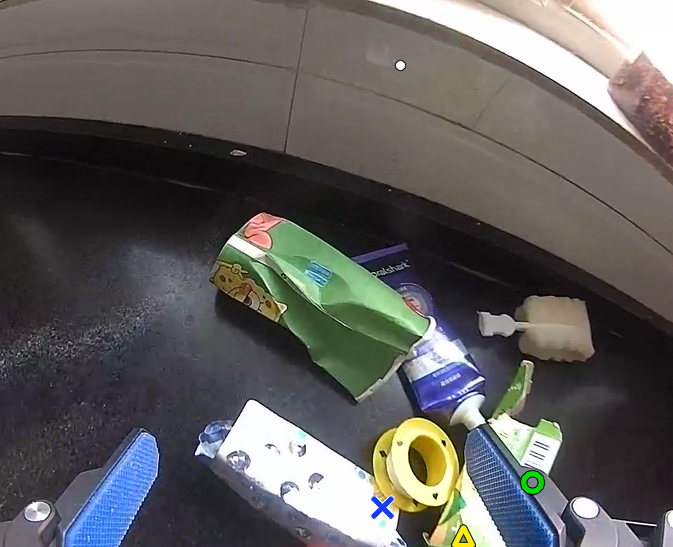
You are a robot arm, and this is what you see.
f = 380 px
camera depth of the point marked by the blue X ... 19cm
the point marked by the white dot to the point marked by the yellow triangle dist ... 26cm
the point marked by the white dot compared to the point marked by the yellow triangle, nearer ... the point marked by the yellow triangle
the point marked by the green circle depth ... 7cm
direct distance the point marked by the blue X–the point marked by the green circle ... 14cm
